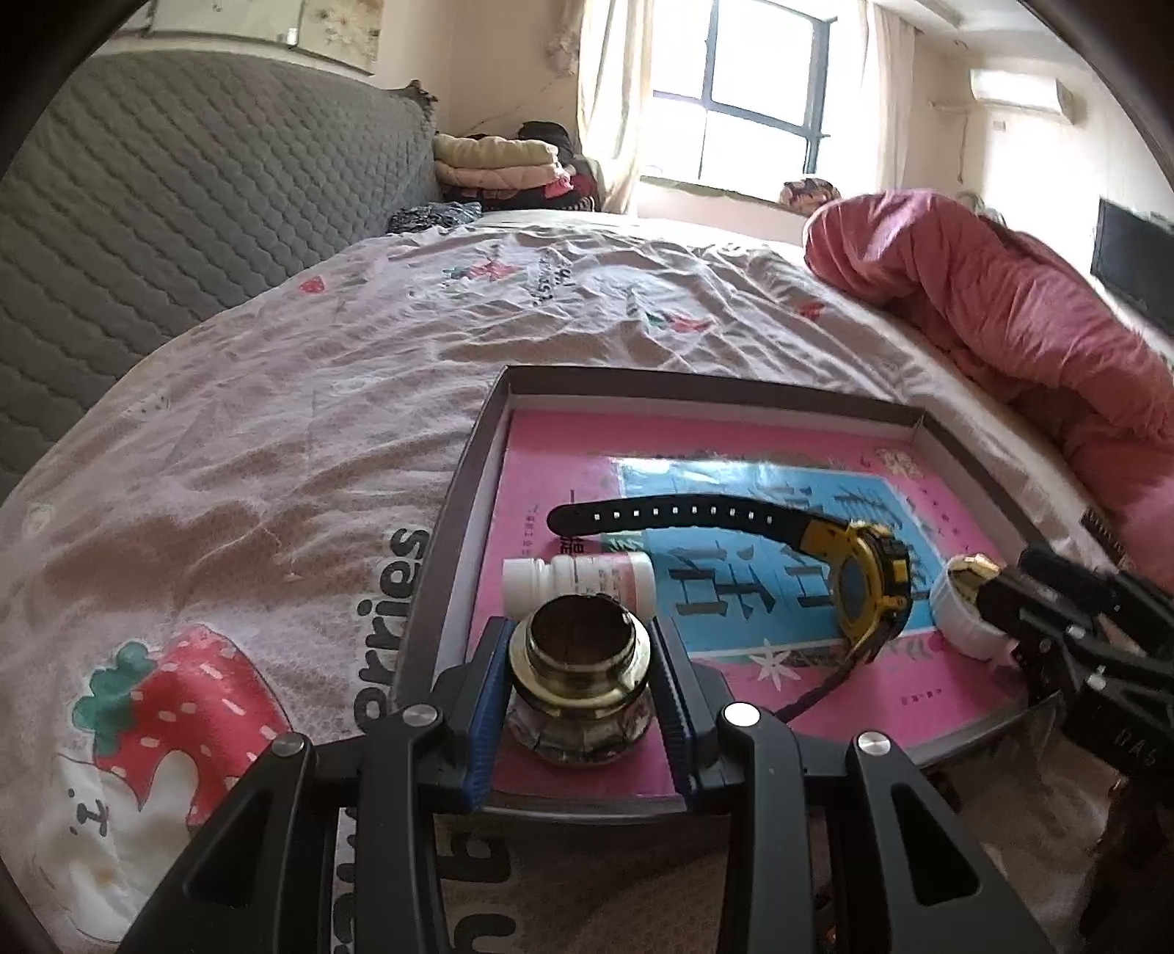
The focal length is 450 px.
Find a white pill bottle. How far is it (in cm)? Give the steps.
Location: (625, 577)
Edge pixels: (502, 587), (654, 587)
Size in pixels = 654 - 502 = 152 px
Physical size ≈ 4.6 cm
Depth = focal length * physical size / size in pixels = 450 * 4.6 / 152 = 13.6 cm
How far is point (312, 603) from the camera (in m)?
0.152
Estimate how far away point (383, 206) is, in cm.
94.3
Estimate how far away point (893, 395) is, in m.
0.365
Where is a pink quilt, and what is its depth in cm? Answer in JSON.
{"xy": [910, 246], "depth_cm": 54.5}
